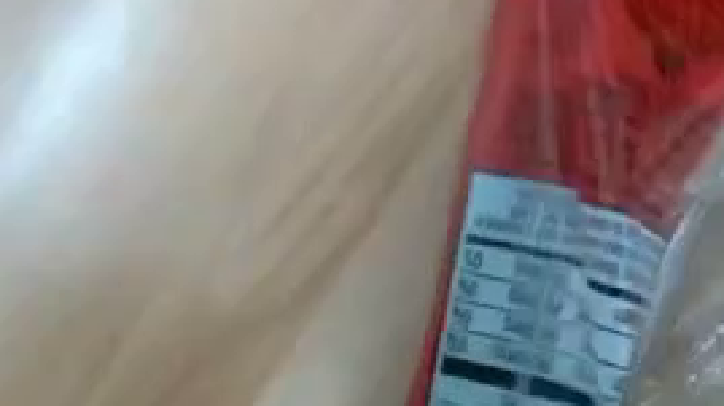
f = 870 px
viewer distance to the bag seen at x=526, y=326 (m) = 0.117
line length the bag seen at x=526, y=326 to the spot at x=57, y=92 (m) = 0.068
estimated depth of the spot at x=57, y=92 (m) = 0.123
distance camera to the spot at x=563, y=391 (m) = 0.115
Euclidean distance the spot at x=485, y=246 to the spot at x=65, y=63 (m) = 0.059
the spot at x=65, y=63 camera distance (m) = 0.124
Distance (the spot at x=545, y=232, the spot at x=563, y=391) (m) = 0.022
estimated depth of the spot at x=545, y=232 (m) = 0.118
